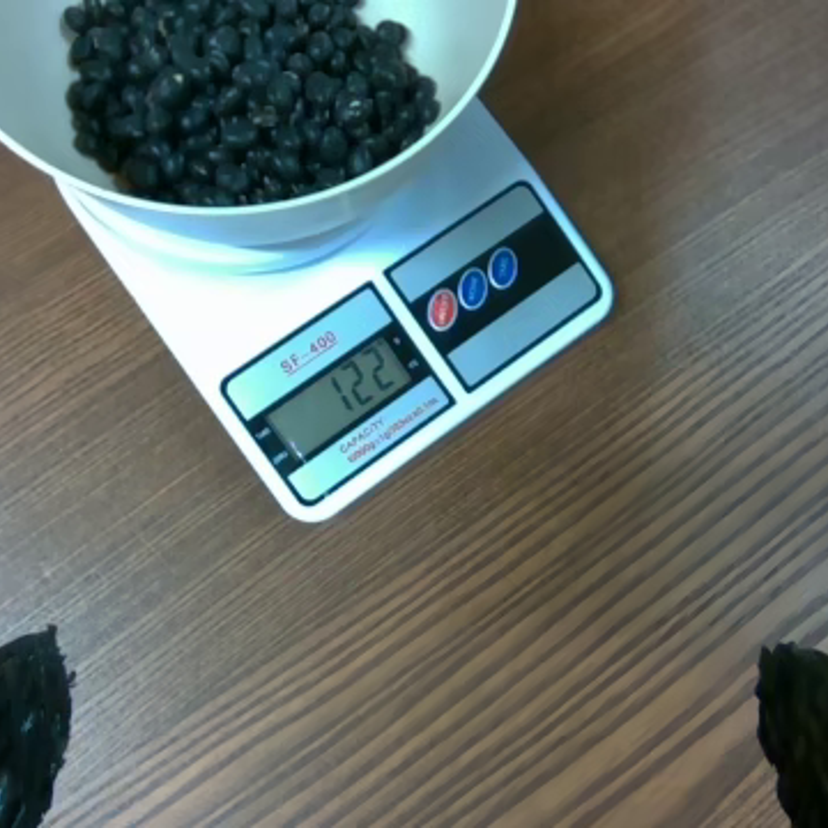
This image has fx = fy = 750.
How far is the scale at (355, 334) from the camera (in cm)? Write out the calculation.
Physical size ≈ 14.9 cm
Opposite edges: (182, 363), (505, 134)
Size in the image = sqrt((505 - 182)^2 + (363 - 134)^2) = 396 px
Depth = focal length * physical size / size in the image = 750 * 14.9 / 396 = 28.2 cm
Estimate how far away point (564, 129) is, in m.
0.32
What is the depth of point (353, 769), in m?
0.27
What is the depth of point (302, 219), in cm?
21.4
